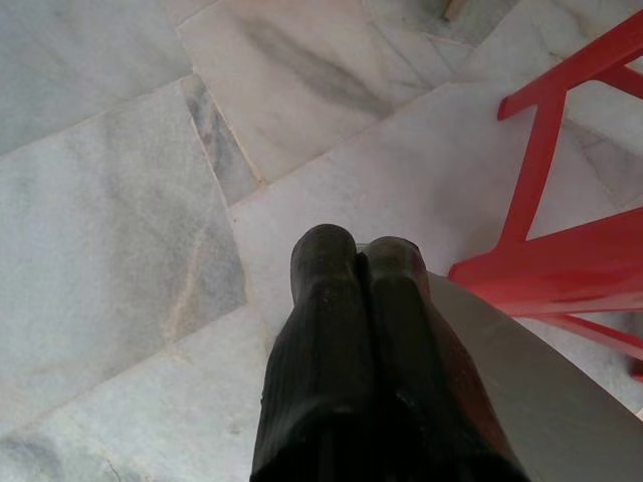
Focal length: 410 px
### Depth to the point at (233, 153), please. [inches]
Close to 22.1 inches.

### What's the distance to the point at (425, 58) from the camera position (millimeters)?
The camera is 607 millimeters from the point at (425, 58).

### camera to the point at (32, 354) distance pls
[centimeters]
The camera is 50.5 centimeters from the point at (32, 354).

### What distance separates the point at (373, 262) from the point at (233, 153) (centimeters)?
Best guess: 51.0 centimeters.

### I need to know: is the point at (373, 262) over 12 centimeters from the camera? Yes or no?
No.

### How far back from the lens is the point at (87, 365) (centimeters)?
Somewhere near 50.6 centimeters.

